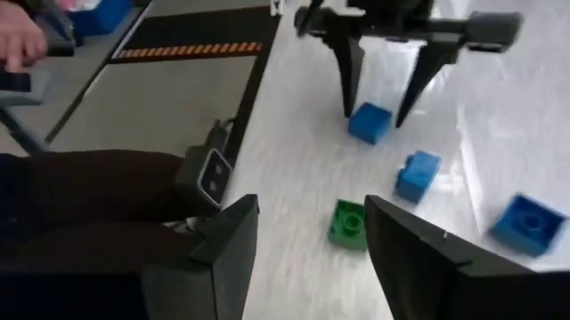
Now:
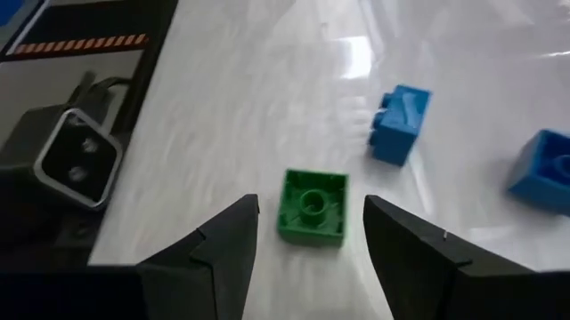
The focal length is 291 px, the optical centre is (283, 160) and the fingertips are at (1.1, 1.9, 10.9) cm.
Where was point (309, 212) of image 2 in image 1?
[349, 227]
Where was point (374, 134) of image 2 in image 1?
[398, 181]
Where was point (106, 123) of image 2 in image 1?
[222, 150]
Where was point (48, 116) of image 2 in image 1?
[202, 152]
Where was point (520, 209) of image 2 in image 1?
[496, 245]
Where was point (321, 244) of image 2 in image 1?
[354, 247]
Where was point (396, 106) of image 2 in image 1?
[415, 164]
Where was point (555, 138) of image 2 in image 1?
[524, 201]
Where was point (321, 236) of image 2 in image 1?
[354, 243]
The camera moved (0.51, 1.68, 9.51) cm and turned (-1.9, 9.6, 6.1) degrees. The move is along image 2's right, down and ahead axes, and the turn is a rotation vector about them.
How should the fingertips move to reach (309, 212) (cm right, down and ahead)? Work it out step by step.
Same point in image 1: (349, 227)
Lens distortion: small
Without the rotation = (349, 227) rotated by (1.9, -9.6, -6.1) degrees = (305, 211)
Disparity in x = 305 − 309 = -4 px, too small to triangulate
Depth ≈ 13.5 cm
Right of the camera = (x − centre x) × depth ÷ focal length = (309 − 283) × 13.5 ÷ 291 = 1.2 cm
Down from the camera = (y − centre y) × depth ÷ focal length = (212 − 160) × 13.5 ÷ 291 = 2.4 cm
Offset = (right, down, depth) − fingertips = (1.2, 2.4, 13.5) − (1.1, 1.9, 10.9) = (0.1, 0.5, 2.6) cm
Is that point where the fingertips would close? no
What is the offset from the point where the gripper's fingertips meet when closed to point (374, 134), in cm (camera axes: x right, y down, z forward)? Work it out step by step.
Same point in image 1: (398, 181)
Lens distortion: small
Without the rotation = (398, 181) rotated by (1.9, -9.6, -6.1) degrees = (346, 161)
Disparity in x = 346 − 374 = -28 px
Pixels from centre = 346 − 283 = 63 px
Depth = (focal length × move right − pixels from centre × move ahead) ÷ disparity = (291 × 0.51 − 63 × 9.51) ÷ (-28) = (148.41 − 599.13) ÷ (-28) = -450.72 ÷ (-28) = 16.1 cm
Right of the camera = (x − centre x) × depth ÷ focal length = (374 − 283) × 16.1 ÷ 291 = 5.0 cm
Down from the camera = (y − centre y) × depth ÷ focal length = (134 − 160) × 16.1 ÷ 291 = -1.4 cm
Offset = (right, down, depth) − fingertips = (5.0, -1.4, 16.1) − (1.1, 1.9, 10.9) = (3.9, -3.3, 5.2) cm
Is that point where the fingertips would close? no
